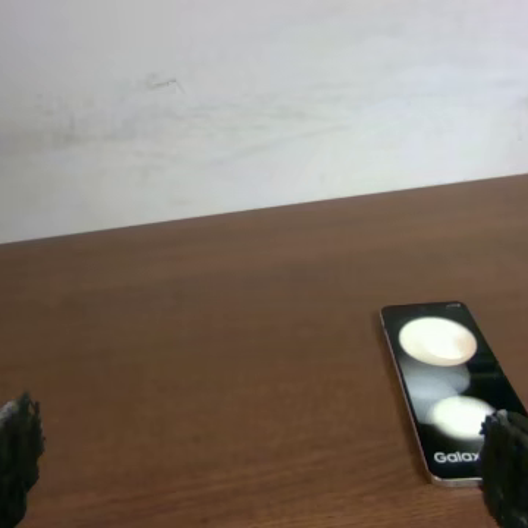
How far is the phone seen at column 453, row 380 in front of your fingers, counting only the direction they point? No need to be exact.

19 centimeters

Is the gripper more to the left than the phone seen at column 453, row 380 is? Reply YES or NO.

YES

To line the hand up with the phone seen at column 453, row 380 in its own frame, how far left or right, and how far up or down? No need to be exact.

13 centimeters right; 14 centimeters down

